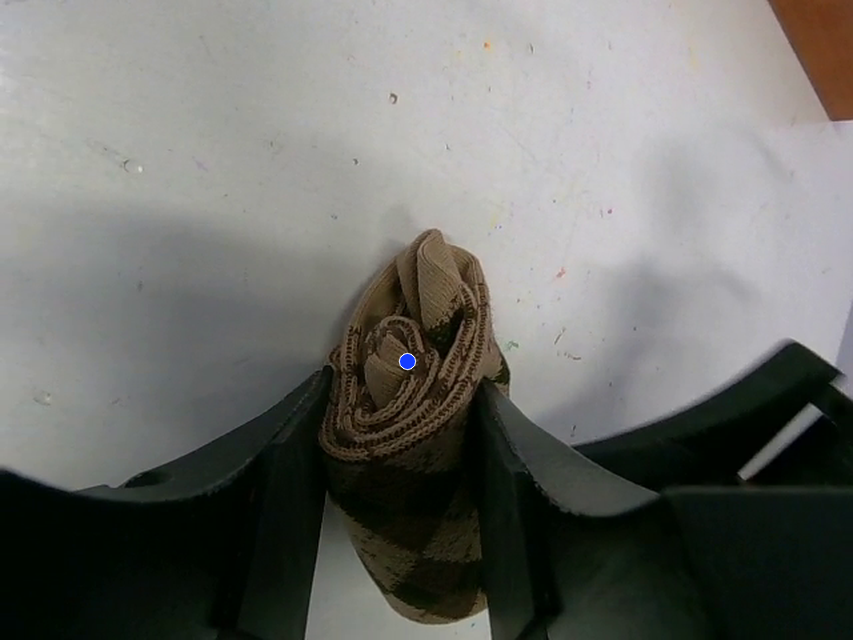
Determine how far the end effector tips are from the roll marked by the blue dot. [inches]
0.6 inches.
